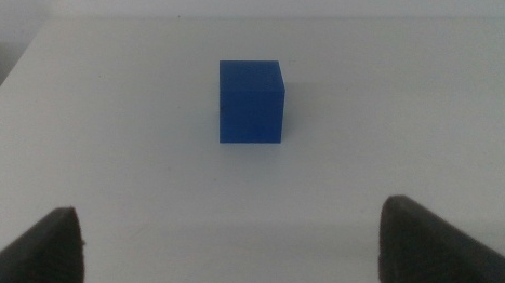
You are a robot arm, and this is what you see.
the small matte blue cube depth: 37.1 centimetres
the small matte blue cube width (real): 4.9 centimetres
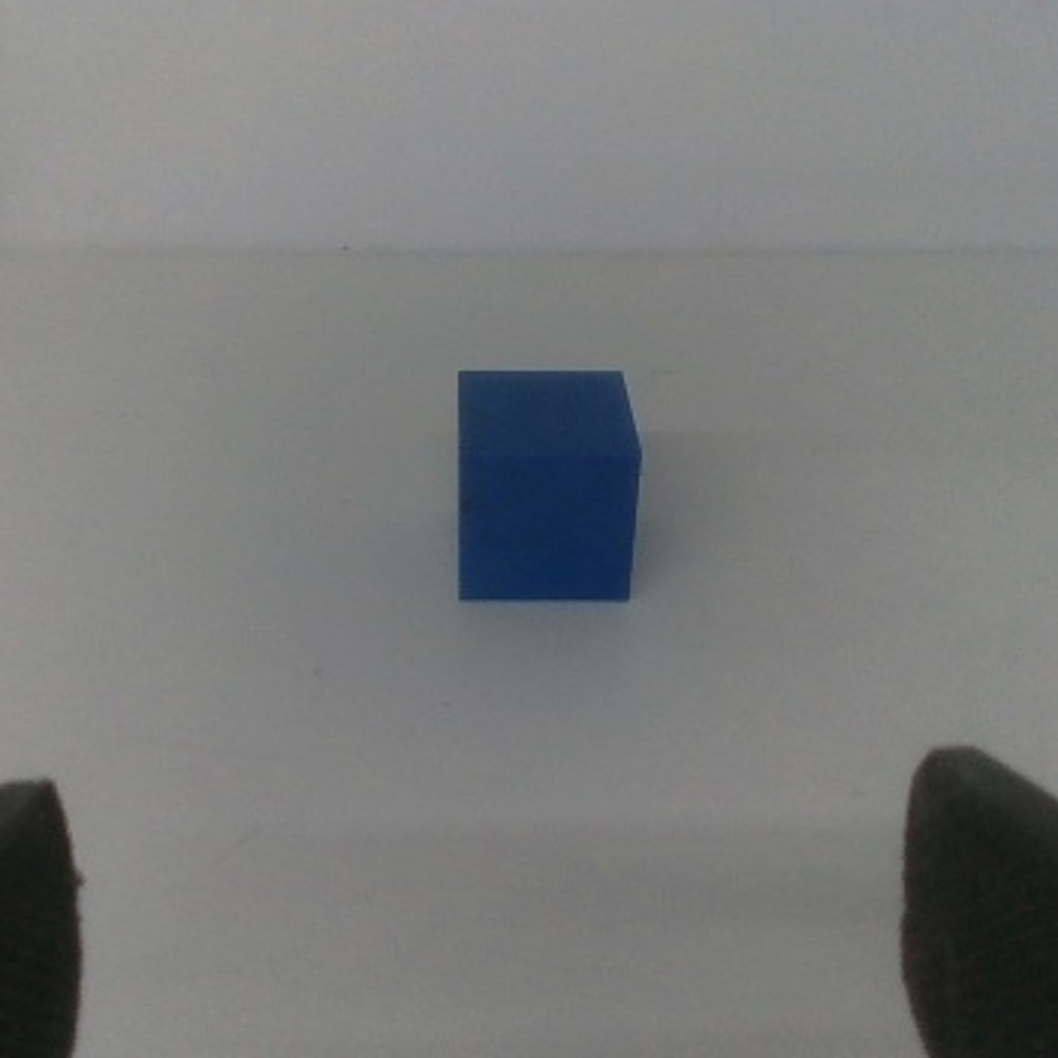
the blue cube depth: 37.2 centimetres
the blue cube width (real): 4.9 centimetres
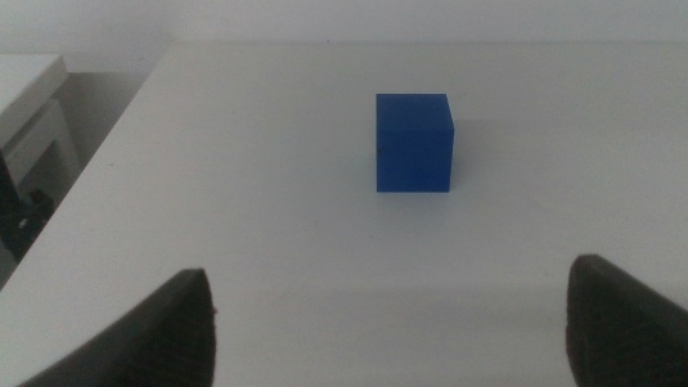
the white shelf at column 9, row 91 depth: 52.1 centimetres
